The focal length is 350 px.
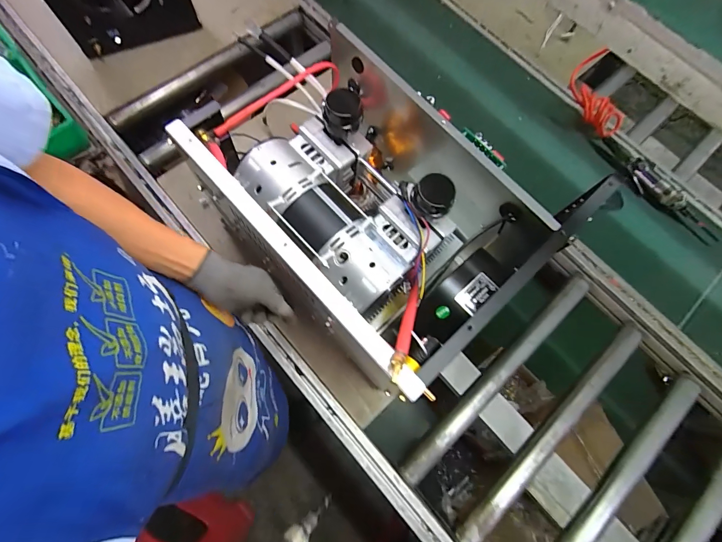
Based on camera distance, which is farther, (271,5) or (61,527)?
(271,5)

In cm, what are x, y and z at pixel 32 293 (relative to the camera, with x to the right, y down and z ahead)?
(-19.9, 1.3, 21.0)

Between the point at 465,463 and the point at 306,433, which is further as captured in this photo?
the point at 306,433

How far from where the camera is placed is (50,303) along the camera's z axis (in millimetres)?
222

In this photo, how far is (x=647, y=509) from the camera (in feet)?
3.47

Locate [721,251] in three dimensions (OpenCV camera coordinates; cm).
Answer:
(86.2, -4.8, 83.2)

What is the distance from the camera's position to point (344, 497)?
1202 millimetres

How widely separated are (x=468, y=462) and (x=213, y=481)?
102.5 centimetres

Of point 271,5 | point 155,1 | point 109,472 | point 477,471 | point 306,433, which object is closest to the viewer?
point 109,472

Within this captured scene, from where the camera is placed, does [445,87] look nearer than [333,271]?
No

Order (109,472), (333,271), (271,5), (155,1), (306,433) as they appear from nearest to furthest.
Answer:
(109,472) < (333,271) < (155,1) < (271,5) < (306,433)

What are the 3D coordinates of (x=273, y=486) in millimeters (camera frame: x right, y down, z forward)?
(-312, 772, 1252)

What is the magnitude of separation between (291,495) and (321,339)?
84.2 centimetres

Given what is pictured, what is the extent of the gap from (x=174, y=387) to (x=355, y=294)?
23.7 centimetres

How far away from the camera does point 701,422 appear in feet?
4.80

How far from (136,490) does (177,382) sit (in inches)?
3.59

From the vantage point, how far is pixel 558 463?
0.88 metres

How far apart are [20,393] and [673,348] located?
1058mm

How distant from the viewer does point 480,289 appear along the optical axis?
494mm

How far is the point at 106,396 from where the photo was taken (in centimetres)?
24.5

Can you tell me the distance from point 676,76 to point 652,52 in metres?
0.05

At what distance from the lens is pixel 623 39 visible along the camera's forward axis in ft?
1.69

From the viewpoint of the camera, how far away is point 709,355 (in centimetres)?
78.0
